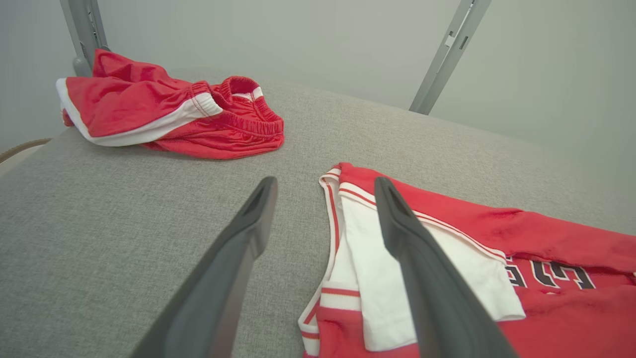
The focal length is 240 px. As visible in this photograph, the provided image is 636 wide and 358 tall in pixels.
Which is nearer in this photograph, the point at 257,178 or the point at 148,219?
the point at 148,219

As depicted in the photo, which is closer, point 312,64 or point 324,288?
point 324,288

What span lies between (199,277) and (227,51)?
79.4 centimetres

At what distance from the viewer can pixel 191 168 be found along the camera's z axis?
0.787 feet

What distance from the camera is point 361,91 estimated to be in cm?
77.4

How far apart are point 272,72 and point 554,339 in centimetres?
79.3

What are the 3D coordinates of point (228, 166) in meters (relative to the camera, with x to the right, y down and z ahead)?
(-0.092, -0.005, 0.251)

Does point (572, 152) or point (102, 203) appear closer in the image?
point (102, 203)

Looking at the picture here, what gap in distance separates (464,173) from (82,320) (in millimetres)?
412

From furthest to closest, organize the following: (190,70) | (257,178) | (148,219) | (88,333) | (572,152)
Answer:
(572,152) > (190,70) > (257,178) > (148,219) > (88,333)

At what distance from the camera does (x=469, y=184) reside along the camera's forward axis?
1.035 ft

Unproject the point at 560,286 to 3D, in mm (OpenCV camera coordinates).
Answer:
(242, 114, 226)

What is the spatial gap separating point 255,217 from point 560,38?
0.982m

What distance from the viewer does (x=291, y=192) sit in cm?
24.4

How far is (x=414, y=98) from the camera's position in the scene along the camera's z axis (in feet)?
2.568

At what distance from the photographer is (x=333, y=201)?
242mm

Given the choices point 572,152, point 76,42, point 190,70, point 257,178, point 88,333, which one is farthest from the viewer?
point 572,152

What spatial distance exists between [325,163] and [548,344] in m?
0.256

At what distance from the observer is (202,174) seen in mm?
238

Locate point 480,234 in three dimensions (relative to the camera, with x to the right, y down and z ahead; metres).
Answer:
(0.159, 0.062, 0.232)

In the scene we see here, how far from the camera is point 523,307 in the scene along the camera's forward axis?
194mm

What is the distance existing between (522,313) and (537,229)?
12.2cm

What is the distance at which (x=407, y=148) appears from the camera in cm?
35.1
